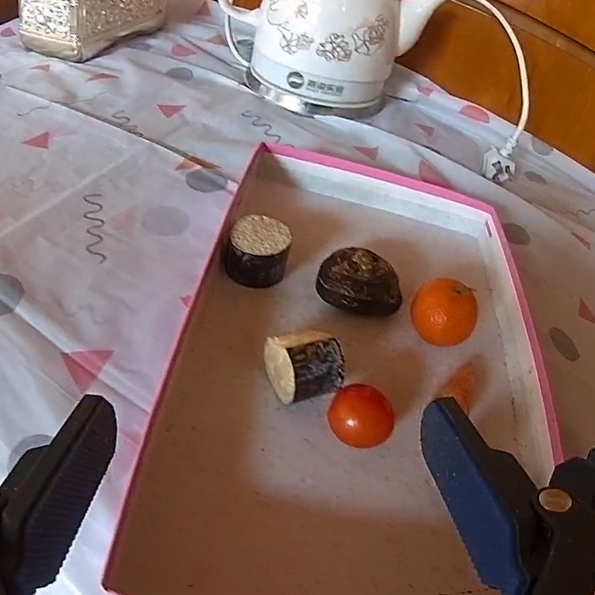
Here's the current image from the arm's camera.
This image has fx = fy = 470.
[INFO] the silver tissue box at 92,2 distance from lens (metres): 0.439
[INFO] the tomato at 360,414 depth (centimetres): 19.3
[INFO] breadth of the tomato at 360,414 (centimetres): 2.8
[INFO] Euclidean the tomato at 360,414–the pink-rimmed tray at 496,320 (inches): 5.7
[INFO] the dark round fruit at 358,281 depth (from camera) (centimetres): 25.1
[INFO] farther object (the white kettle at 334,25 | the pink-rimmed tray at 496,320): white kettle
